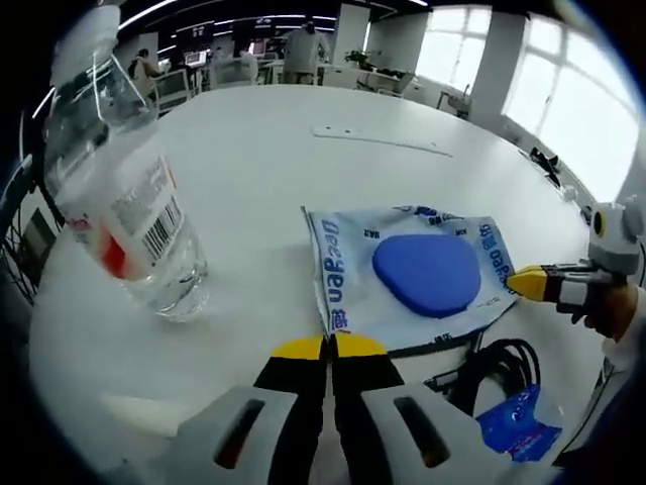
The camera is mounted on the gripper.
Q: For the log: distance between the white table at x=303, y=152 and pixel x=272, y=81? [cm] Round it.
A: 293 centimeters
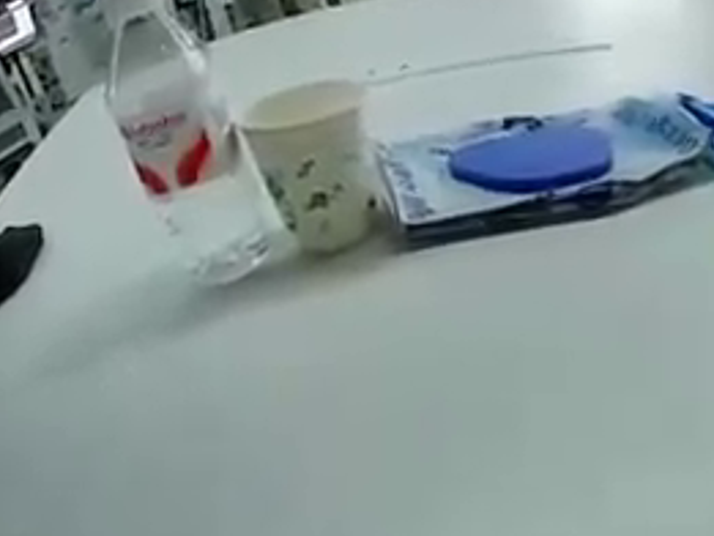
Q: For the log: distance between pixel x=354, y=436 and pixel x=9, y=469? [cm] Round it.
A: 18 centimeters
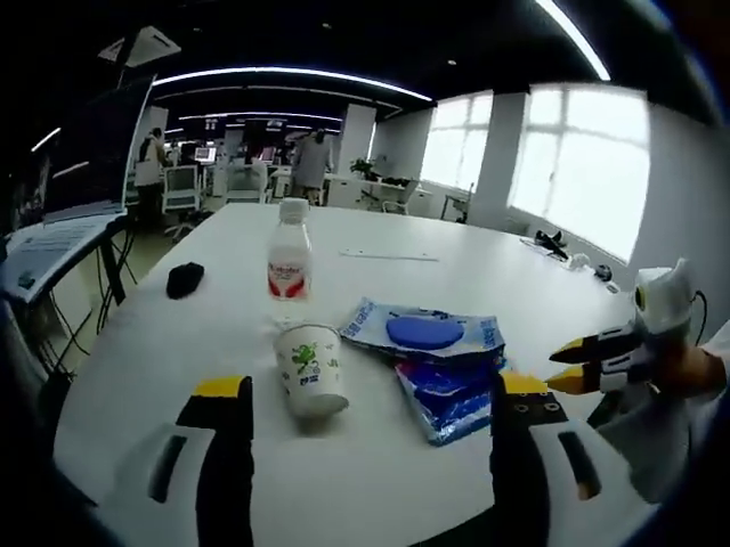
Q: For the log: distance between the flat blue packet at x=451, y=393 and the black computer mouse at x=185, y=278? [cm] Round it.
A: 43 centimeters
